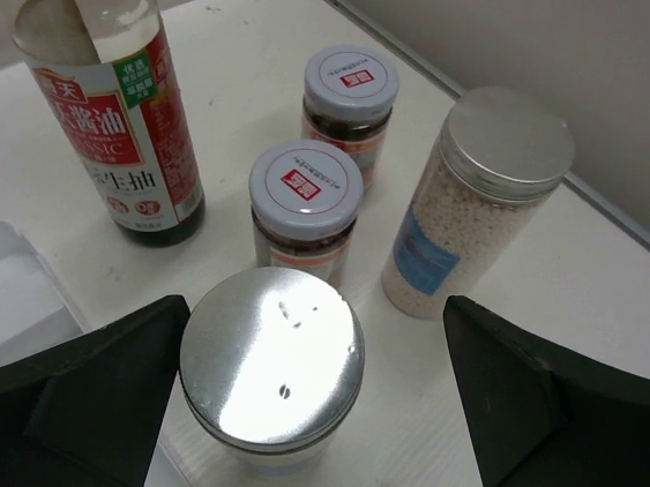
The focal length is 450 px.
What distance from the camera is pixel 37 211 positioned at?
32.5 centimetres

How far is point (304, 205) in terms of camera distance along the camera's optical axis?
0.764 feet

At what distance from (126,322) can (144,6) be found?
14.6 centimetres

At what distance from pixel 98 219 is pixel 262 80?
0.636 ft

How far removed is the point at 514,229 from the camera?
0.707 ft

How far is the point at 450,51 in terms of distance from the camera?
48.0cm

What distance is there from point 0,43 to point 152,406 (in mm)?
446

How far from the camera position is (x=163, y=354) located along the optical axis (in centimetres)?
12.9

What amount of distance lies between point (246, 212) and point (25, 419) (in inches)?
10.77

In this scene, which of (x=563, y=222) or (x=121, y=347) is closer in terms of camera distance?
(x=121, y=347)

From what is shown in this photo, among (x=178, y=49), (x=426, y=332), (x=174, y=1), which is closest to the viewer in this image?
(x=426, y=332)

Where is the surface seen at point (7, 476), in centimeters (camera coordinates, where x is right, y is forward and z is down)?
(-4.9, 6.8, 3.6)

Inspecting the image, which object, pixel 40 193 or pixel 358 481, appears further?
pixel 40 193

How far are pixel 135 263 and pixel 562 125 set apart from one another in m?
0.270

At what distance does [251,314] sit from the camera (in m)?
0.144

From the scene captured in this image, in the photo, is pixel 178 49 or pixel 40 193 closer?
pixel 40 193

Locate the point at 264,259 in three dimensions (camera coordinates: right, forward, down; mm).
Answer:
(-36, 270, 10)

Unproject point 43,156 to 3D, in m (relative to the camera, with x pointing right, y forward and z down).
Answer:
(-0.219, 0.351, -0.068)

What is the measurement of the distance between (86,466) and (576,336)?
322mm

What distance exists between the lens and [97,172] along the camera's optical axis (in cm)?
24.8

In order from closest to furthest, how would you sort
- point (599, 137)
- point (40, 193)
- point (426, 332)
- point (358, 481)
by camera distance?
point (358, 481), point (426, 332), point (40, 193), point (599, 137)

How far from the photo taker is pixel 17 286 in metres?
0.292

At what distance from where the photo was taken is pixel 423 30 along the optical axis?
0.494 meters
